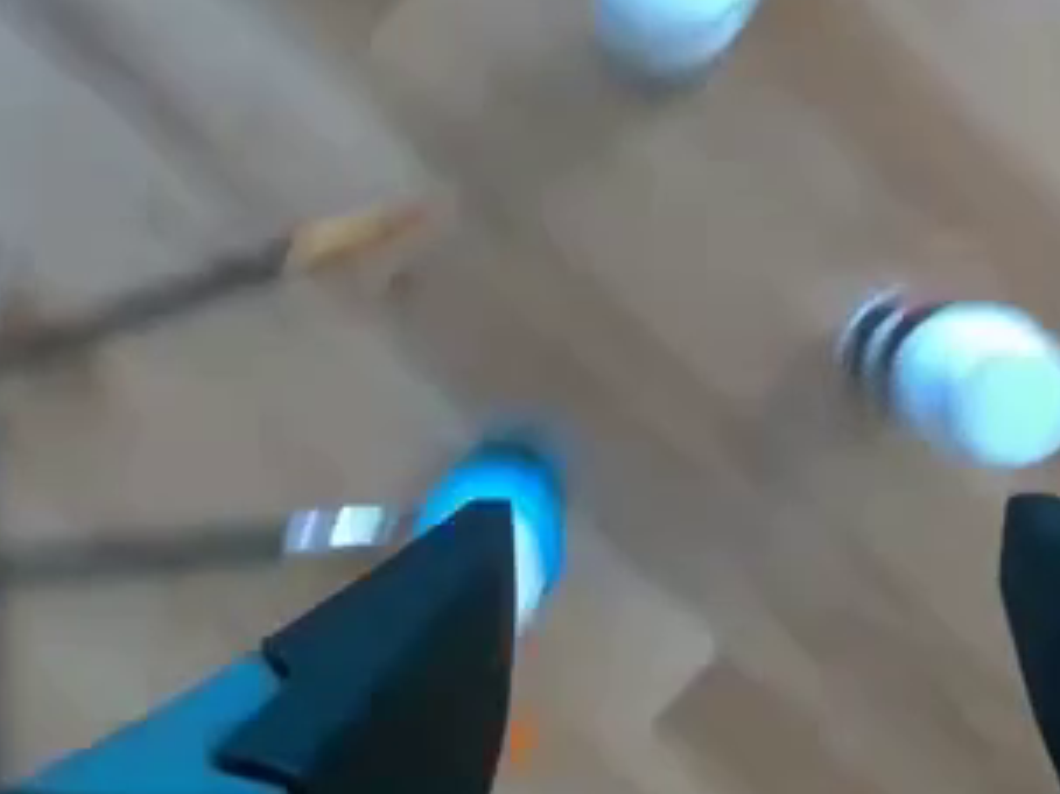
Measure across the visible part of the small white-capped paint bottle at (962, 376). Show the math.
Physical size ≈ 3.8 cm
Endpoints: (921, 436), (1010, 306)
Apparent size = √((1010 - 921)² + (436 - 306)²) = 158 px
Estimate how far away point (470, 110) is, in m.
0.314
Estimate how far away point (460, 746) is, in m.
0.084
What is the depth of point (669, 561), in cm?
33.3
